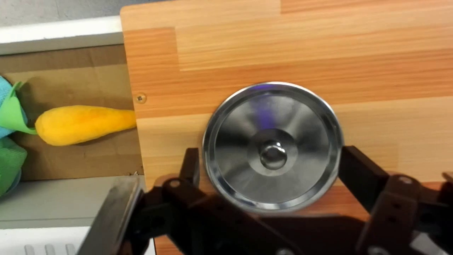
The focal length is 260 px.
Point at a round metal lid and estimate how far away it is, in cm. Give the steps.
Location: (273, 139)
Opposite edges: (202, 148), (342, 145)
Size in the image = sqrt((342 - 202)^2 + (148 - 145)^2) = 140 px
Actual size: about 9.9 cm
Depth = focal length * actual size / size in the image = 260 * 9.9 / 140 = 18.4 cm
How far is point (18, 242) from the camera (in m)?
0.218
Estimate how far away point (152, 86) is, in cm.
18.4
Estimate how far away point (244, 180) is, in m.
0.193
